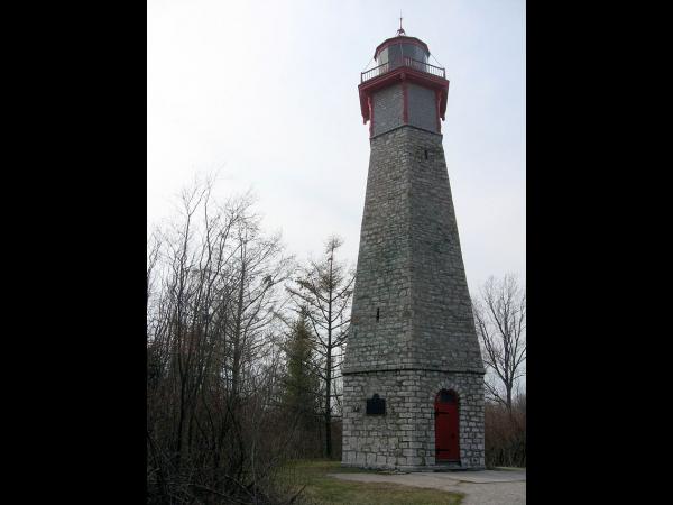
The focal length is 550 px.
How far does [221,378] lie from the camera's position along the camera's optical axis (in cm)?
613

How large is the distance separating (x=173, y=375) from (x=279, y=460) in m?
1.65

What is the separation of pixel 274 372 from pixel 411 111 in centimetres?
1256

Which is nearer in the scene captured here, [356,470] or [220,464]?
[220,464]

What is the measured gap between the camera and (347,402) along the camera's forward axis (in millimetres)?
15773

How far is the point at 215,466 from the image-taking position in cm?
594

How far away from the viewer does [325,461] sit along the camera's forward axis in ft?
60.4

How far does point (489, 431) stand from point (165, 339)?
1598 cm

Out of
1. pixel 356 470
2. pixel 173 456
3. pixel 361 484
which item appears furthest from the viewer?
pixel 356 470

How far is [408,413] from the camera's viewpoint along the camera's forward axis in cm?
1435

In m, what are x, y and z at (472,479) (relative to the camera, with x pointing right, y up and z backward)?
(3.11, -5.18, -12.47)

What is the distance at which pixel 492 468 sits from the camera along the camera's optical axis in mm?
15883

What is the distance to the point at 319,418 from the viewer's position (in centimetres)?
2194

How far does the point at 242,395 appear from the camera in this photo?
20.4ft

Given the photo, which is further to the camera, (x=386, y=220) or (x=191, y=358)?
(x=386, y=220)

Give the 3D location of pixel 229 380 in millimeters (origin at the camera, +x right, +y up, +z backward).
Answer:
(-1209, -1449, -6168)

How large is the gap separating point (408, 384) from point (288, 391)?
24.5ft

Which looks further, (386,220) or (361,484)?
(386,220)

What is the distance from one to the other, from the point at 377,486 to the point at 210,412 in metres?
6.11

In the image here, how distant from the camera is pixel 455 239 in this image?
657 inches

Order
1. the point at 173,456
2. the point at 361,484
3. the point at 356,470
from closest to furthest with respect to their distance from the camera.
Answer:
1. the point at 173,456
2. the point at 361,484
3. the point at 356,470

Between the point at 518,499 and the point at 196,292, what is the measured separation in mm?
6852

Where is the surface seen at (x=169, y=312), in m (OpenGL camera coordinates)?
(-1.79, -0.65, -5.88)
